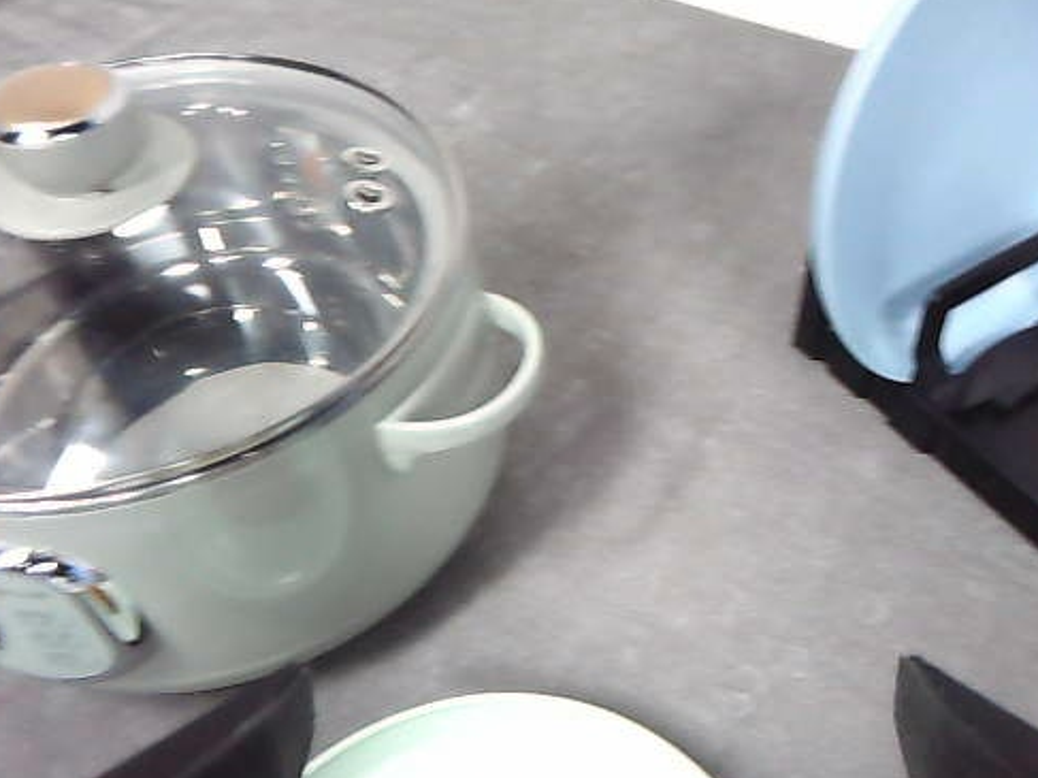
1. Exceeds 3 centimeters in width: the lid knob at (58, 118)?
yes
